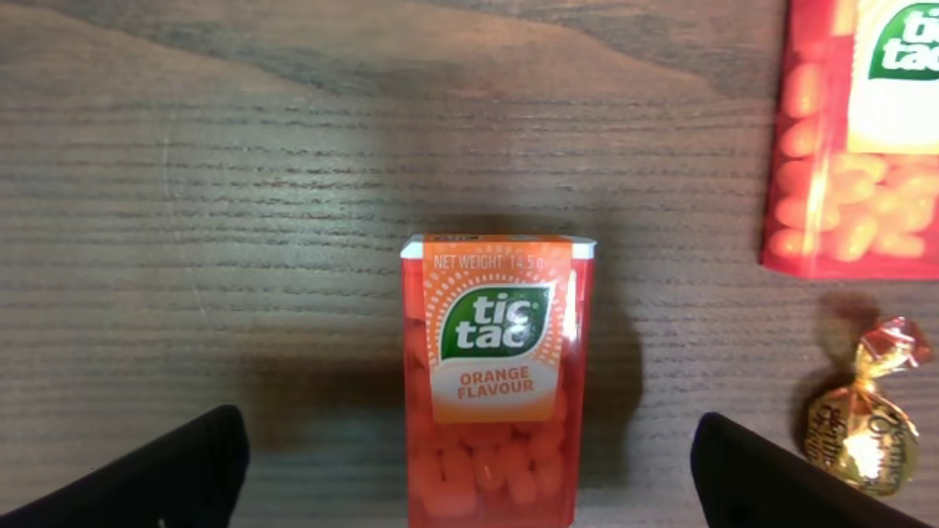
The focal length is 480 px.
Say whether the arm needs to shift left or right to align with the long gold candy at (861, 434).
I'm going with right.
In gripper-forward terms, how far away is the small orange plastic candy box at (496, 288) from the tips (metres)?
I'd say 0.011 m.
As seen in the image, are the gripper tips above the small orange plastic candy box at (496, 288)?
No.
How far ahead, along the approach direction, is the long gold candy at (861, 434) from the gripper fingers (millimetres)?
Estimated 16 mm.
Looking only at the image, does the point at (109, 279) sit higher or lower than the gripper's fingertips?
The point at (109, 279) is higher in the image.
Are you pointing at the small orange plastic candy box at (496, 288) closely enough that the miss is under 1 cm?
no
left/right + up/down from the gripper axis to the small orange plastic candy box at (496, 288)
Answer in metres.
It's 0.006 m right and 0.030 m up.
